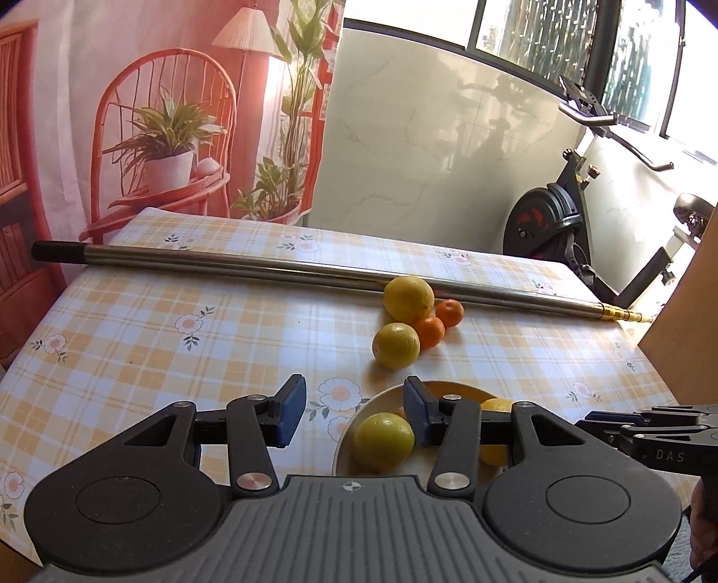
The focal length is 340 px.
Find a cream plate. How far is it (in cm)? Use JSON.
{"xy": [345, 451], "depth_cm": 23.0}
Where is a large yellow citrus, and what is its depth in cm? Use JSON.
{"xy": [408, 299], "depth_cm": 37.2}
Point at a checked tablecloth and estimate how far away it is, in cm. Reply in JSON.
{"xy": [179, 358], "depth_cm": 29.4}
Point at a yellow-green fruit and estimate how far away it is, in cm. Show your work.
Position in the image: (396, 345)
Edge pixels: (374, 355), (418, 336)
Apparent size = √((418 − 374)² + (355 − 336)²) = 48 px
Physical size ≈ 4.7 cm
Depth = focal length × physical size ÷ apparent size = 340 × 4.7 ÷ 48 = 33.3 cm
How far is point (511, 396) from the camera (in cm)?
33.2
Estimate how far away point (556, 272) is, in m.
0.63
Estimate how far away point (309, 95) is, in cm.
98.1
